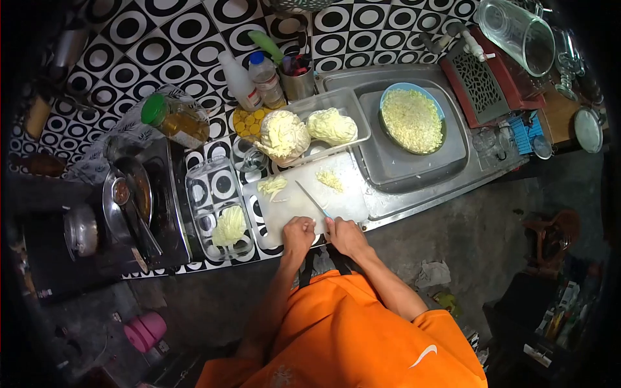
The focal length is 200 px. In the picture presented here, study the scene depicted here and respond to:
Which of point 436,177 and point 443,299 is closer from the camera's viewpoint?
point 436,177

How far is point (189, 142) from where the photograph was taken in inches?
19.63

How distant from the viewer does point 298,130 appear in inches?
14.66

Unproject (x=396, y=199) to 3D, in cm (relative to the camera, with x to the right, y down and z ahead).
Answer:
(25.2, 1.4, 55.2)

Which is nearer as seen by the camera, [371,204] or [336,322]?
[336,322]

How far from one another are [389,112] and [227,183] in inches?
19.46

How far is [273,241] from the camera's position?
55.8 cm

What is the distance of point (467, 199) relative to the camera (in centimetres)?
128.7

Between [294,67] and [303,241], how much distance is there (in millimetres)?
429

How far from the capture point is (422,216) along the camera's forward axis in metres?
1.295

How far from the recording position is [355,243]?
0.433 m

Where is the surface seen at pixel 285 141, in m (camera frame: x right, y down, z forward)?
(-0.045, -0.091, 0.330)

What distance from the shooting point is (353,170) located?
0.544m

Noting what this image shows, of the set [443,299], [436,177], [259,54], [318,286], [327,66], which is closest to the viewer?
[259,54]

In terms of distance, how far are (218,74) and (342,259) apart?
0.615m

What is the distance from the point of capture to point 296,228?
1.518 ft

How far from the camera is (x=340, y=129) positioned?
420 millimetres

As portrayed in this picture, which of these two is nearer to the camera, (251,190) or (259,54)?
(259,54)

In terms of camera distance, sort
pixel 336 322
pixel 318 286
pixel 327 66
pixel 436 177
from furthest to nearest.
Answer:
1. pixel 436 177
2. pixel 327 66
3. pixel 318 286
4. pixel 336 322

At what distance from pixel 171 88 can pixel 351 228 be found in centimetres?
58.9

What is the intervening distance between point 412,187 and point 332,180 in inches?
11.48

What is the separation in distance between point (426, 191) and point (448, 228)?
1108 millimetres

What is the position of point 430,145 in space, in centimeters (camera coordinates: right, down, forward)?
(30.7, -12.8, 43.5)
